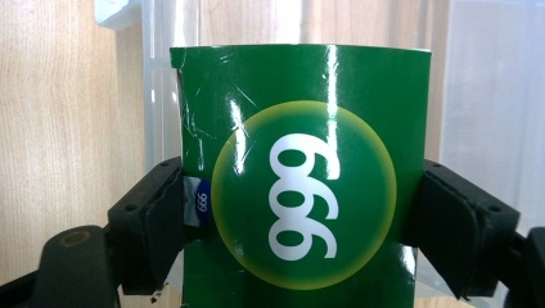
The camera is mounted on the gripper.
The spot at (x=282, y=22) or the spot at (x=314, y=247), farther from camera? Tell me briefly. The spot at (x=282, y=22), I'd say.
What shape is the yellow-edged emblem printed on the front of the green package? A circle
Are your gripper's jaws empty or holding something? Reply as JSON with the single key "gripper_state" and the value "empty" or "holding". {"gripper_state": "holding"}
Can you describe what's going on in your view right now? A glossy green package with large white digits on it is held between two black gripper jaws, one on each side. Behind it are clear plastic walls that look like part of a bin, resting on a light wood-grain surface.
